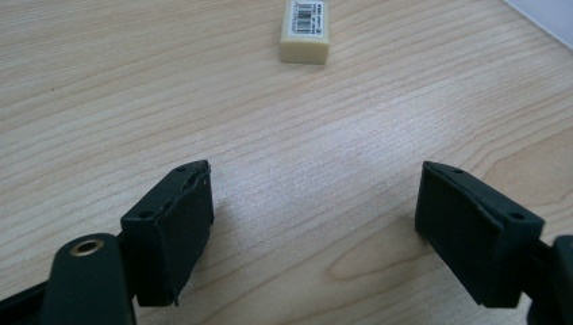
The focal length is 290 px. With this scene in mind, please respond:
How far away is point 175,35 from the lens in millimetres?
151

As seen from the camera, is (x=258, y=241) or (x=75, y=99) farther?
(x=75, y=99)

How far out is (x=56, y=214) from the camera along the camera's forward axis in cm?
10.5

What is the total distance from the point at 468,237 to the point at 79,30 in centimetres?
19.5

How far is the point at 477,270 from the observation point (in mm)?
67

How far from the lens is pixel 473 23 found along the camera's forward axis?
6.23 inches

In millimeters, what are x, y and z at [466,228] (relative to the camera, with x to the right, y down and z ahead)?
(43, 16, 70)

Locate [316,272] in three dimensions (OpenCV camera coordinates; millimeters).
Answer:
(10, 36, 96)

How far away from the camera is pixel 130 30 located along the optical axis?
15.3cm

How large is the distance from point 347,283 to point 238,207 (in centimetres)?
4.5

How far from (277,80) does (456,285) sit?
4.19 inches

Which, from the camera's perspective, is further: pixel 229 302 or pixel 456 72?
pixel 456 72

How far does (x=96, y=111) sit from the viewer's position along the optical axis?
0.13 m

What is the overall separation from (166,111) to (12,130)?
2.50 inches

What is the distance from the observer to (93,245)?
0.198 feet

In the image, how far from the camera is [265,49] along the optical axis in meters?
0.15

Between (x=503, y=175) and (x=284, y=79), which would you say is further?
(x=284, y=79)
